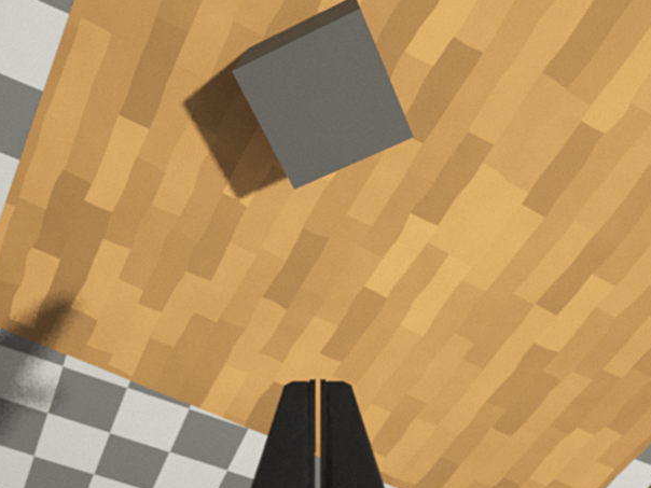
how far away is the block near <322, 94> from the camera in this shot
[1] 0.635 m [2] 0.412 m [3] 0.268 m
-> [3]
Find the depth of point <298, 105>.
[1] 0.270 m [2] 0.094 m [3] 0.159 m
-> [1]
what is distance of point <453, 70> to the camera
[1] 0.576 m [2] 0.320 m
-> [2]
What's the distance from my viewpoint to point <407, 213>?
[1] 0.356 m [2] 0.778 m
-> [1]
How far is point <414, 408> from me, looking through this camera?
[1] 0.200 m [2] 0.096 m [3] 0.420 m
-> [3]
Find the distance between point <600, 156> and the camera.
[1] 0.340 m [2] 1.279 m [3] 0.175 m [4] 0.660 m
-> [1]
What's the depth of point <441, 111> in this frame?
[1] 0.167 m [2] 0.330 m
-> [2]
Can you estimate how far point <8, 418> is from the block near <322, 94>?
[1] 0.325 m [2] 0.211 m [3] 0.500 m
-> [1]
